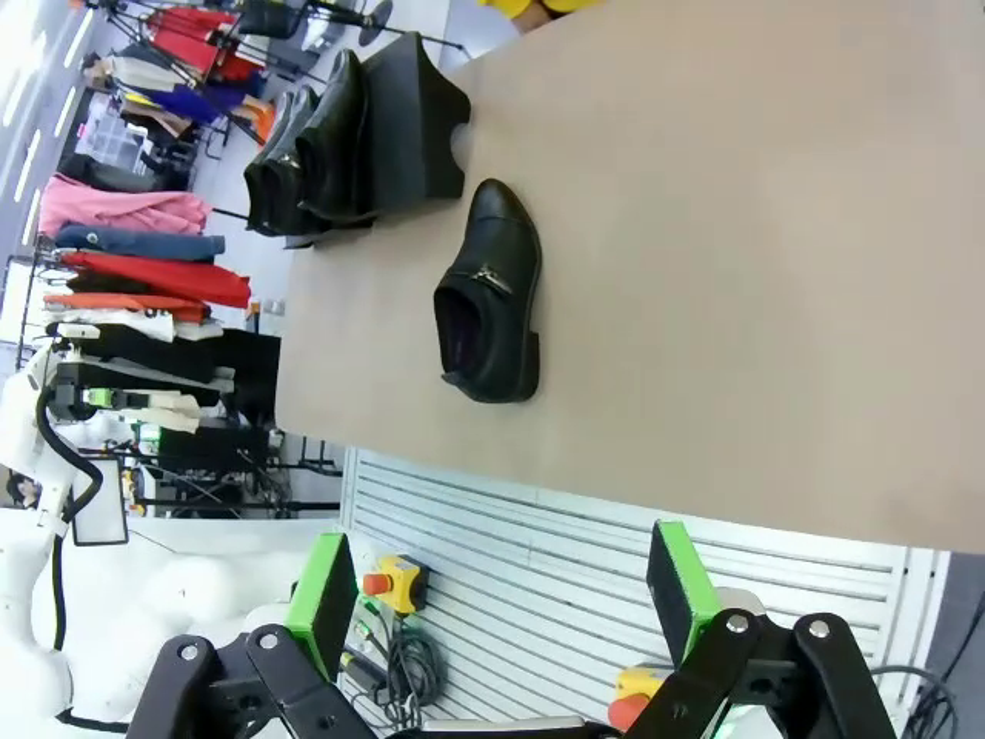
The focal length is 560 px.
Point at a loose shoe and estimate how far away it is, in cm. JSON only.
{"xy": [490, 294], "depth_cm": 56.3}
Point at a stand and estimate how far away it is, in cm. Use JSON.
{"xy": [417, 116], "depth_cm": 68.2}
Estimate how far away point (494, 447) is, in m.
0.641
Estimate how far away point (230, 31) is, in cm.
315.2
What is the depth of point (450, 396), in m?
0.707
